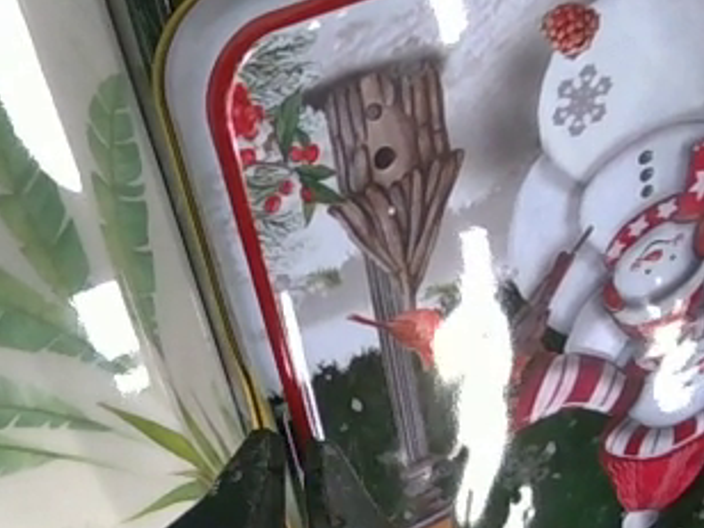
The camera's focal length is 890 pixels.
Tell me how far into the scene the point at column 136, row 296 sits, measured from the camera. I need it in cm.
roughly 18.9 cm
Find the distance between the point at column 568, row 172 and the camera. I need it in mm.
roughly 152 mm
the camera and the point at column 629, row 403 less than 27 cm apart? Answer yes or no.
yes
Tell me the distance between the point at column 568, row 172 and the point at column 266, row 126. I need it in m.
roughly 0.056 m
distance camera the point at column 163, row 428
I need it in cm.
roughly 20.3 cm
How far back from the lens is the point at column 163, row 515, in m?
roughly 0.210 m
